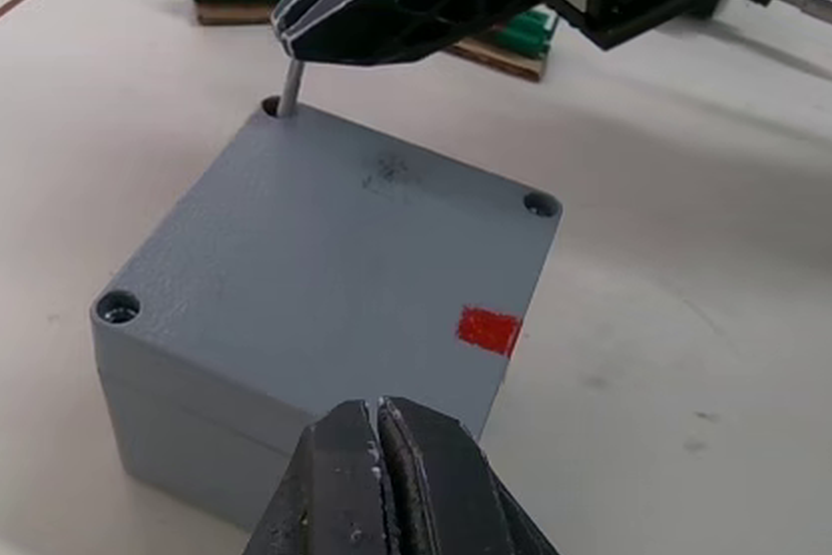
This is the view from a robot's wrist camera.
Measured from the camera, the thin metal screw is 173 millimeters away.
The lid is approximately 71 millimeters in width.
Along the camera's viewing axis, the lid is 154 millimeters out.
